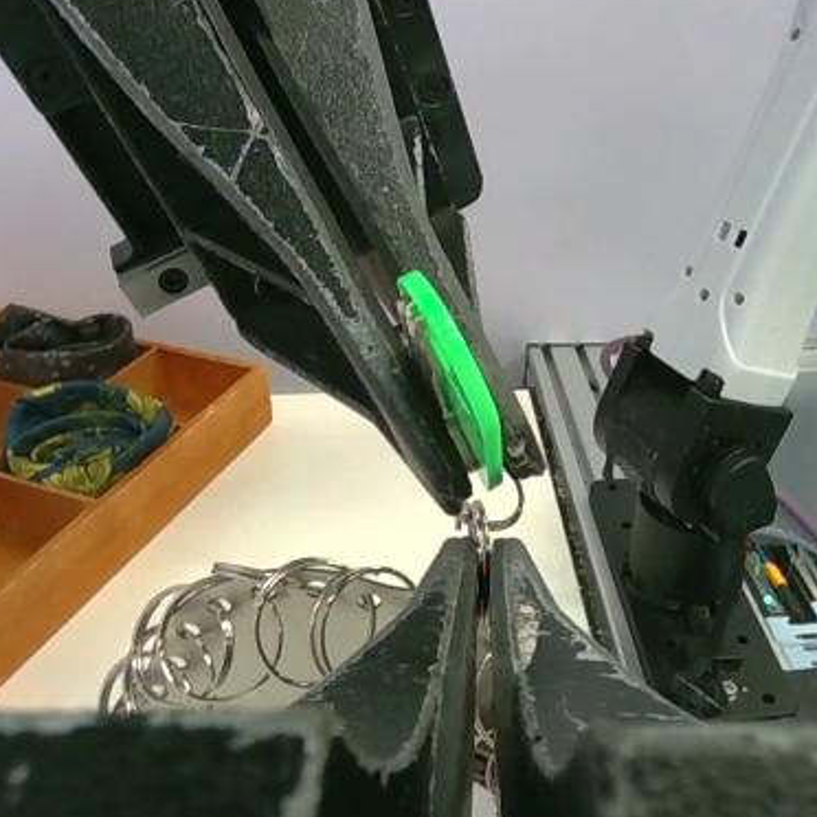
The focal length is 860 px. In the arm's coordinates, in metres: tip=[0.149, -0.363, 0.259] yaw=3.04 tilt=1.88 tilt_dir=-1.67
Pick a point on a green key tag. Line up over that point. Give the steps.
Green key tag: pixel (462, 385)
Spot straight below the gripper: (483, 555)
Offset right in the image ≈ -0.001 m
Offset up in the image ≈ -0.031 m (as if seen from straight overhead; perspective puts the point's pixel above the landing spot)
Image right, in the arm's axes = (cos(yaw), sin(yaw)) = (cos(3.04), sin(3.04)) = (-0.995, 0.101)
Image up, in the arm's axes = (-sin(yaw), cos(yaw)) = (-0.101, -0.995)
Move = offset right × image right + offset up × image up = -0.001 × (-0.995, 0.101) + (-0.031) × (-0.101, -0.995) = (0.004, 0.031) m
Goal = tip + move = (0.149, -0.363) + (0.004, 0.031) = (0.153, -0.332) m
Distance to move = √(0.004² + 0.031²) = 0.031 m
Lined up before moving (within 0.02 m)? 0.031 ≥ 0.02, so no
